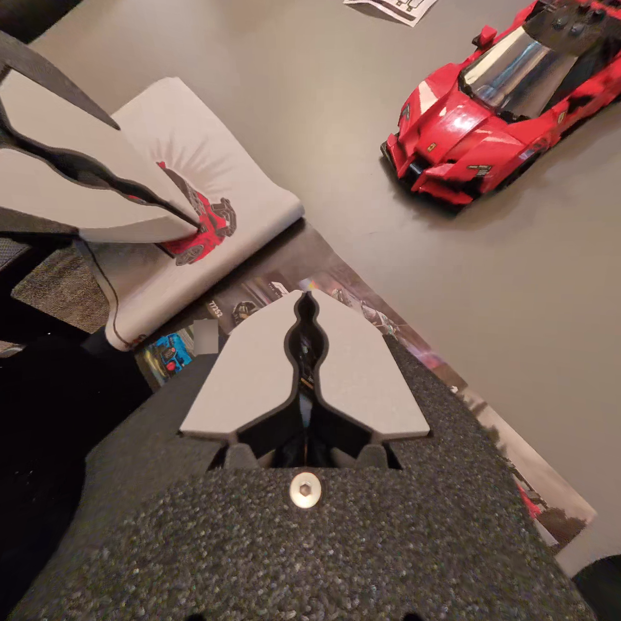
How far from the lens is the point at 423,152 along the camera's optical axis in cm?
13.5

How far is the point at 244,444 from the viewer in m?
0.06

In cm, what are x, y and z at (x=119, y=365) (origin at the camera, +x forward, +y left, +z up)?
(27.7, 20.3, -5.8)

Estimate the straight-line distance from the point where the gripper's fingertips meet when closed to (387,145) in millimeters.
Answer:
102

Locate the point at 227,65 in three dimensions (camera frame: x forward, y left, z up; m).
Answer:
(0.207, 0.066, 0.195)

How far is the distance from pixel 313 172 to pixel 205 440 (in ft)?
0.53

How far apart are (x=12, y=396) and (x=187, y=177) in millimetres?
200

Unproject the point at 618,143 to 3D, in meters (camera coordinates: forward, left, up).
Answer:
(0.143, -0.170, 0.092)

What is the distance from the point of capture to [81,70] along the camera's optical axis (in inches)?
9.18

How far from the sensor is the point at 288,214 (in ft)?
0.49

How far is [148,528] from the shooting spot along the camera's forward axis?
0.146 ft

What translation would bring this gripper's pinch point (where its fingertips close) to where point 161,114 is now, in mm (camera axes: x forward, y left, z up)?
(52, 110, 139)

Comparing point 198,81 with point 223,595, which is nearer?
point 223,595

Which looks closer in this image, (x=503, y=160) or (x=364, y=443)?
(x=364, y=443)

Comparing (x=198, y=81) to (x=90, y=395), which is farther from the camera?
(x=90, y=395)

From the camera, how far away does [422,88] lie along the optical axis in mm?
138

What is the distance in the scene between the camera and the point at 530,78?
12.4cm

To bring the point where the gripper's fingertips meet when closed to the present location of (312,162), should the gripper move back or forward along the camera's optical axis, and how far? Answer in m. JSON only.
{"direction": "forward", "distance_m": 0.026}

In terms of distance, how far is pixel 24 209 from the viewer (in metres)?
0.12

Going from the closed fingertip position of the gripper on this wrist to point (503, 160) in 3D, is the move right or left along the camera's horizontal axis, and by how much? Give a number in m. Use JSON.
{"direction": "right", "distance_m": 0.092}

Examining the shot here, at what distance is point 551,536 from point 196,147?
0.28m

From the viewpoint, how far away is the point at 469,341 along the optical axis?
12.8cm

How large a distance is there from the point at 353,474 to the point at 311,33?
29.1 cm

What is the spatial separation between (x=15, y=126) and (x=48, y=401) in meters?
0.19

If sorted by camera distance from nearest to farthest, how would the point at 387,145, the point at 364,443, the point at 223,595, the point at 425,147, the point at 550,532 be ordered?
the point at 223,595 → the point at 364,443 → the point at 550,532 → the point at 425,147 → the point at 387,145

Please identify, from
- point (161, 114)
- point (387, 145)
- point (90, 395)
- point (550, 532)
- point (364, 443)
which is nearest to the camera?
point (364, 443)

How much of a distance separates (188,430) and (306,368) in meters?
0.07
